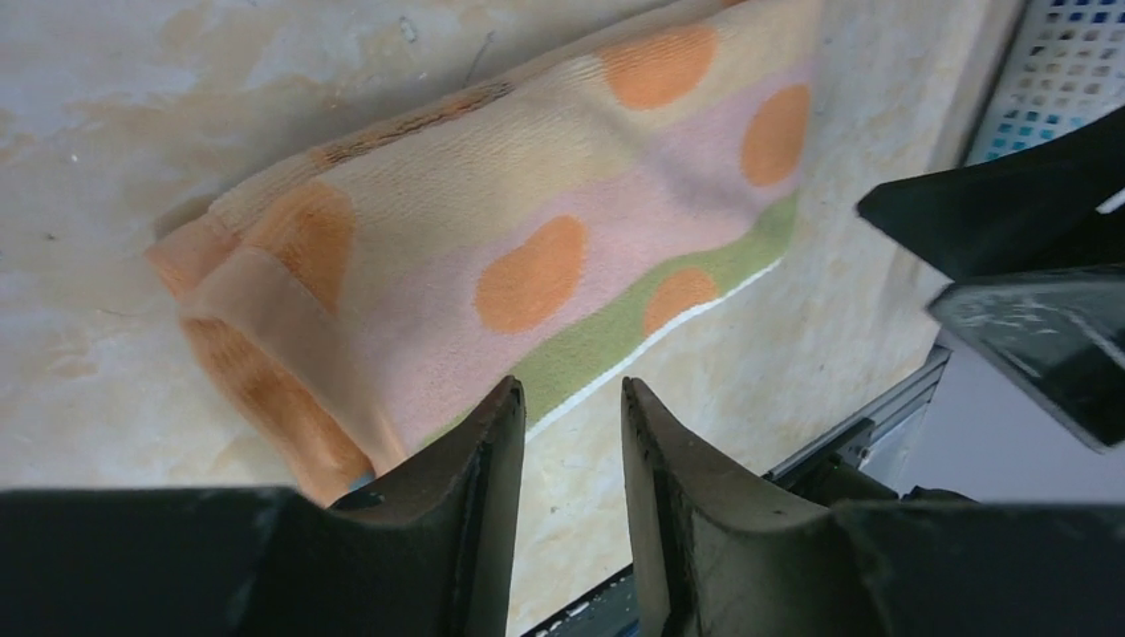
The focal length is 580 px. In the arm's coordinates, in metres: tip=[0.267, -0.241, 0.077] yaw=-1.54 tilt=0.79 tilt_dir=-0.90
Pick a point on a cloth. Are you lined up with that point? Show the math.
Cloth: pixel (494, 239)
Going straight down, the gripper lands at: (483, 334)
Gap right in the image: about 0.002 m
Gap up in the image: about 0.032 m
Image right, in the arm's axes = (cos(yaw), sin(yaw)) = (cos(-1.54), sin(-1.54)) = (0.031, -1.000)
Image up, in the arm's axes = (-sin(yaw), cos(yaw)) = (1.000, 0.031)
Move = gap right * image right + gap up * image up = 0.002 * (0.031, -1.000) + 0.032 * (1.000, 0.031) = (0.032, -0.001) m
Goal = tip + move = (0.267, -0.241) + (0.032, -0.001) = (0.299, -0.242) m
Distance to move = sqrt(0.032^2 + (-0.001)^2) = 0.032 m
Lined up (within 0.02 m)? 0.032 >= 0.02, so no
